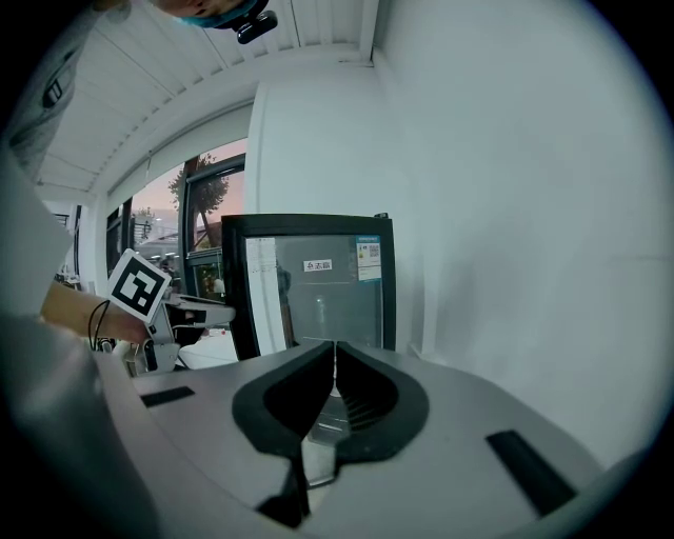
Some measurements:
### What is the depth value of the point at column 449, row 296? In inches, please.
25.0 in or so.

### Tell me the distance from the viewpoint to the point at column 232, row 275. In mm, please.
It's roughly 242 mm from the lens.

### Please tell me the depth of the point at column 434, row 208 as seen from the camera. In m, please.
Depth: 0.694 m.

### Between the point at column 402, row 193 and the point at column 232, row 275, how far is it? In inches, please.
Best guess: 36.8 in.

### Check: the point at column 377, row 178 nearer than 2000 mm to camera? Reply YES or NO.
YES

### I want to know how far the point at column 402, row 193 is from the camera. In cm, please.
It's roughly 84.7 cm from the lens.

